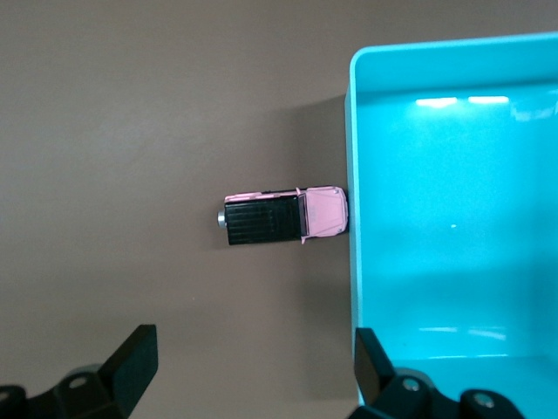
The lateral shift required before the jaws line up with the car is 3 cm to the right.
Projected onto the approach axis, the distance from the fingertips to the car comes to 18 cm.
